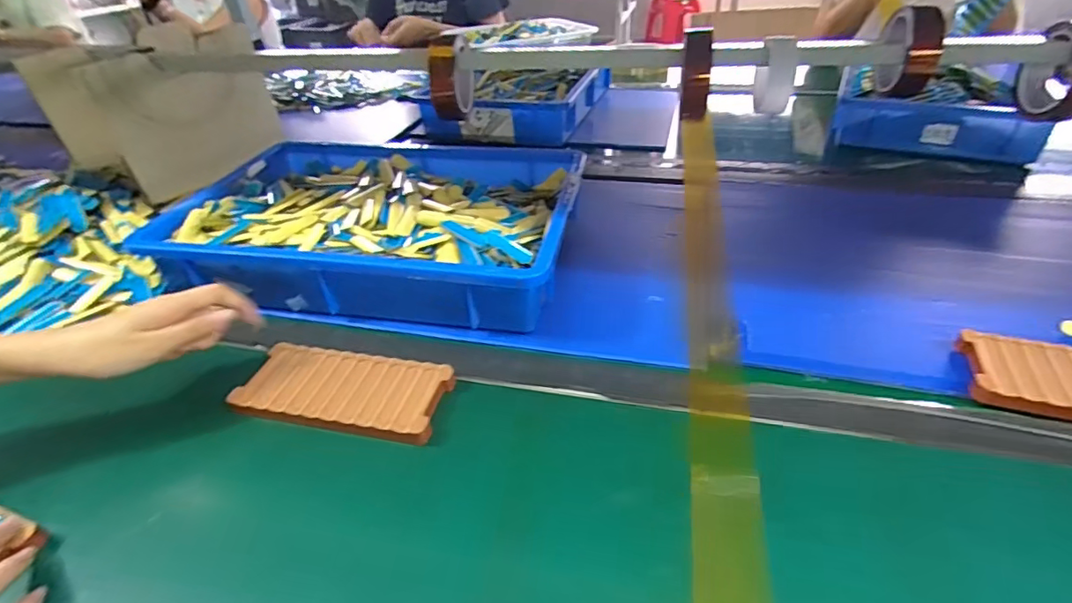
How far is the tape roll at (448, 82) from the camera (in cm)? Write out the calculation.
Edges: (448, 33), (457, 120)
True size ~ 11.1 cm
Size in the image = sqrt((457 - 448)**2 + (120 - 33)**2) = 87 px
Focal length ~ 530 px
Distance = focal length * true size / size in the image = 530 * 11.1 / 87 = 67.6 cm
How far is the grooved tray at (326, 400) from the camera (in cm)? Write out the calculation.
Edges: (228, 393), (432, 428)
True size ~ 17.4 cm
Size in the image = sqrt((432 - 228)**2 + (428 - 393)**2) = 207 px
Distance = focal length * true size / size in the image = 530 * 17.4 / 207 = 44.6 cm
